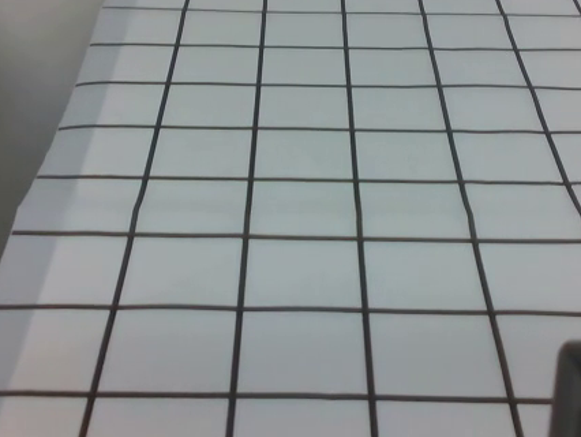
### Please report the distance between the lens and point (456, 0).
615 mm

### Guess how far point (152, 424) is from the lens.
337 mm

### Depth of point (374, 131) from the viewer?
493 mm

### What's the range from the camera to point (60, 346)?
364 mm

### How far does the camera sit from point (64, 363)?
357 mm

### How far is point (360, 190) from me, looking through this camera?
453 mm

